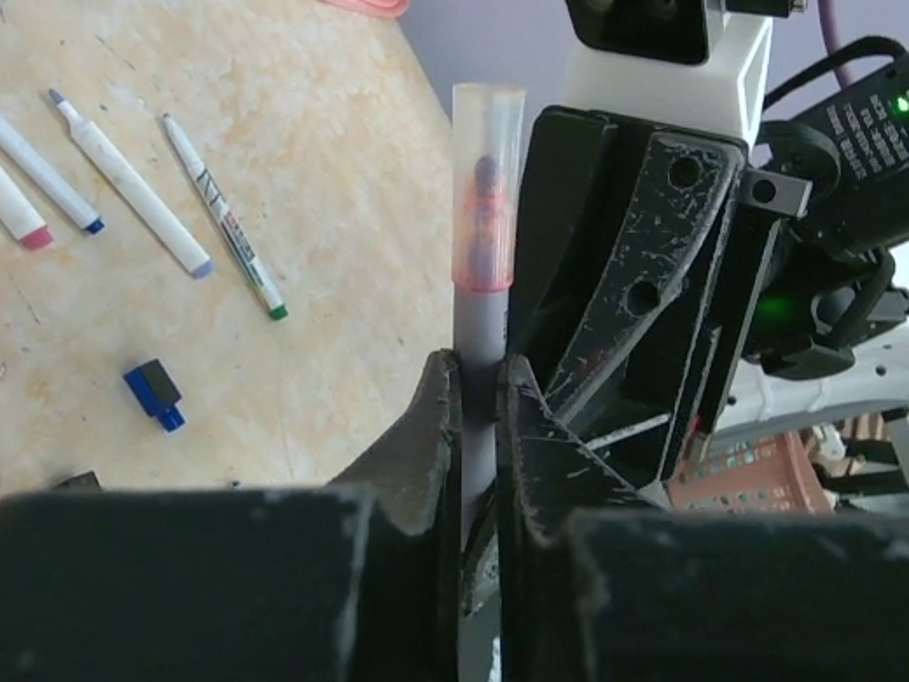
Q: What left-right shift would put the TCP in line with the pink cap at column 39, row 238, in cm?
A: left 19.0 centimetres
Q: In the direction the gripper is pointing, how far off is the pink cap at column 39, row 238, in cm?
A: 11.7 centimetres
